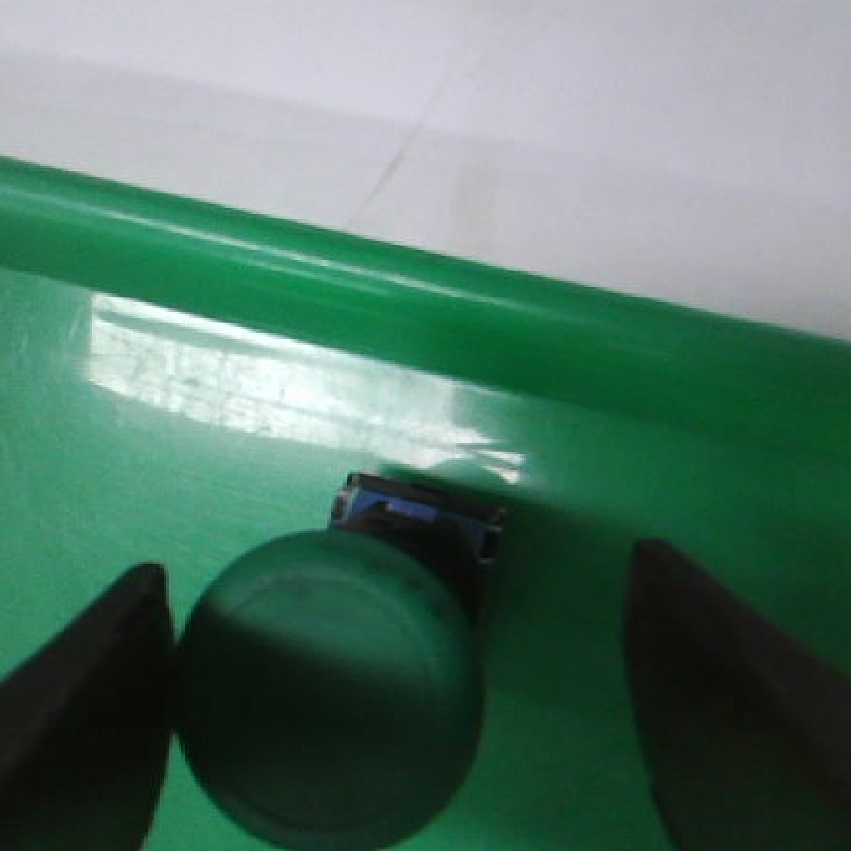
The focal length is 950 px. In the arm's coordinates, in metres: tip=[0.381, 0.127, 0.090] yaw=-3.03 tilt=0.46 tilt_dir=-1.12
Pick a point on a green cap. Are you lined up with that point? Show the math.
Green cap: at (332, 688)
Where the gripper would land: (413, 626)
Error right in the picture ≈ -0.009 m
Error up in the picture ≈ -0.005 m
Picture right, in the arm's axes = (cos(yaw), sin(yaw)) = (cos(-3.03), sin(-3.03)) = (-0.994, -0.111)
Picture up, in the arm's axes = (-sin(yaw), cos(yaw)) = (0.111, -0.994)
Move = error right · picture right + error up · picture up = -0.009 · (-0.994, -0.111) + (-0.005) · (0.111, -0.994) = (0.008, 0.006) m
Target = tip + move = (0.381, 0.127) + (0.008, 0.006) = (0.389, 0.133) m
Distance to move = √(0.008² + 0.006²) = 0.010 m
Lined up (within 0.02 m)? 0.010 < 0.02, so yes
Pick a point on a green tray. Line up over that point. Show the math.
Green tray: at (54, 378)
Where the gripper would land: (413, 626)
Error right in the picture ≈ -0.087 m
Error up in the picture ≈ 0.038 m
Picture right, in the arm's axes = (cos(yaw), sin(yaw)) = (cos(-3.03), sin(-3.03)) = (-0.994, -0.111)
Picture up, in the arm's axes = (-sin(yaw), cos(yaw)) = (0.111, -0.994)
Move = error right · picture right + error up · picture up = -0.087 · (-0.994, -0.111) + 0.038 · (0.111, -0.994) = (0.091, -0.028) m
Target = tip + move = (0.381, 0.127) + (0.091, -0.028) = (0.472, 0.099) m
Distance to move = √(0.091² + (-0.028)²) = 0.095 m
Lined up before the move (within 0.02 m)? 0.095 ≥ 0.02, so no
